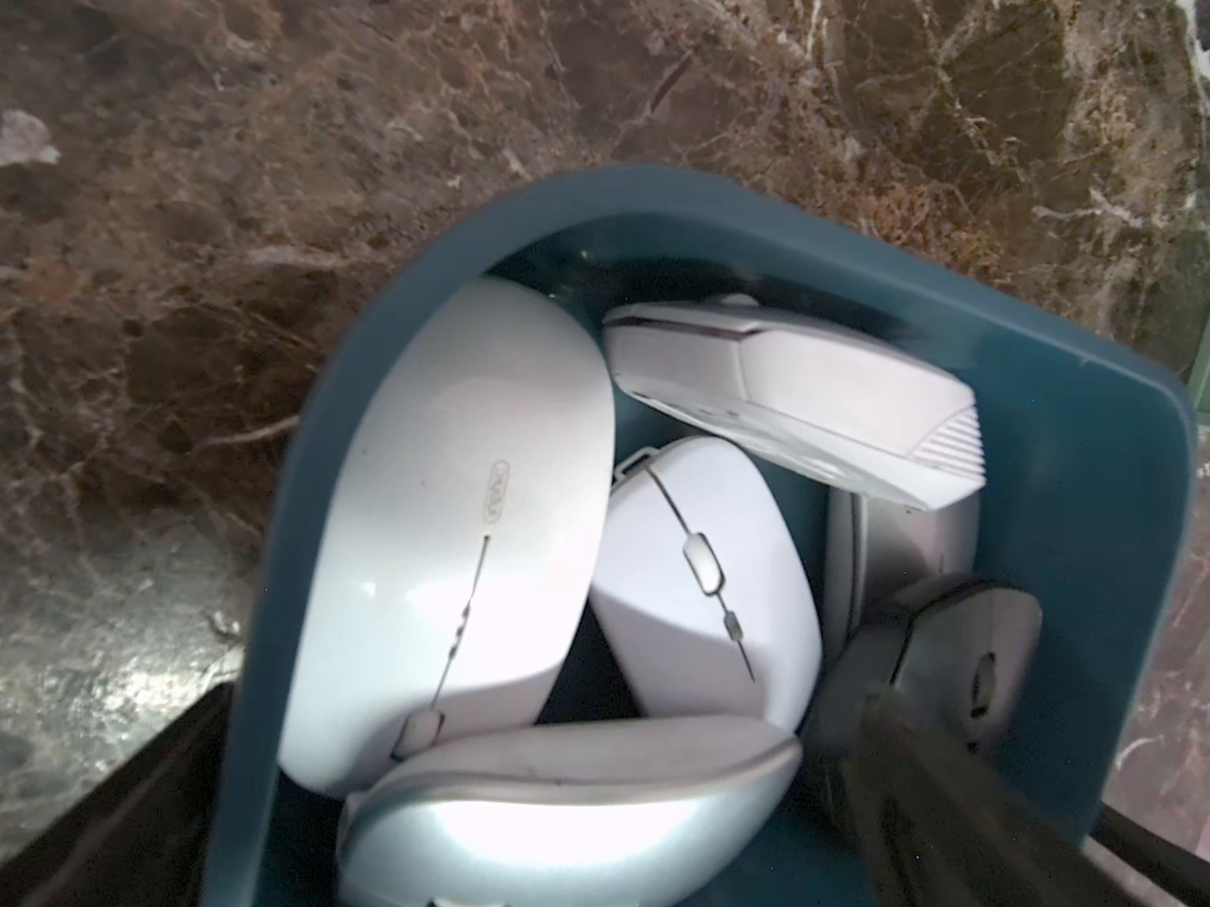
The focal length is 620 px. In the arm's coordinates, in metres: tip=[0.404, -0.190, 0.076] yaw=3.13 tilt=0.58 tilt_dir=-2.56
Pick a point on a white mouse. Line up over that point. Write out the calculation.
White mouse: pixel (703, 608)
Where the gripper would land: (506, 654)
Gap right in the picture ≈ 0.053 m
Gap up in the picture ≈ -0.009 m, ignoring height (the point only appears above the landing spot because of the viewpoint)
Picture right, in the arm's axes = (cos(yaw), sin(yaw)) = (cos(3.13), sin(3.13)) = (-1.000, 0.012)
Picture up, in the arm's axes = (-sin(yaw), cos(yaw)) = (-0.012, -1.000)
Move = gap right * picture right + gap up * picture up = 0.053 * (-1.000, 0.012) + (-0.009) * (-0.012, -1.000) = (-0.053, 0.010) m
Target = tip + move = (0.404, -0.190) + (-0.053, 0.010) = (0.351, -0.180) m
Length of the move = sqrt((-0.053)^2 + 0.010^2) = 0.054 m
Lined up before moving (within 0.02 m)? 0.054 >= 0.02, so no
